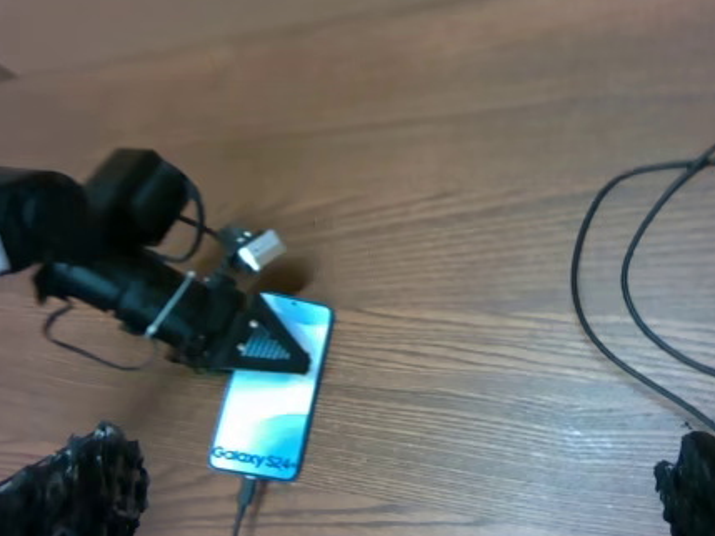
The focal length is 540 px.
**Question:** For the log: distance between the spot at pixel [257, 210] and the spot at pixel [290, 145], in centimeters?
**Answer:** The spot at pixel [257, 210] and the spot at pixel [290, 145] sit about 8.6 cm from each other.

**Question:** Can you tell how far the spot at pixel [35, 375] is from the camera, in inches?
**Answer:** From the lens, the spot at pixel [35, 375] is about 26.1 in away.

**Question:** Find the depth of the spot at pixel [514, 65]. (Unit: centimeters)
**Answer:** The spot at pixel [514, 65] sits 54.7 cm from the camera.

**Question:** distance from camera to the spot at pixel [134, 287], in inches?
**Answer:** In camera coordinates, the spot at pixel [134, 287] has a depth of 16.6 in.

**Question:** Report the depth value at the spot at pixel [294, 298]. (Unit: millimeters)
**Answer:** Seen from the camera, the spot at pixel [294, 298] lies at a depth of 525 mm.

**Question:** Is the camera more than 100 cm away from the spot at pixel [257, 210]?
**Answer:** No

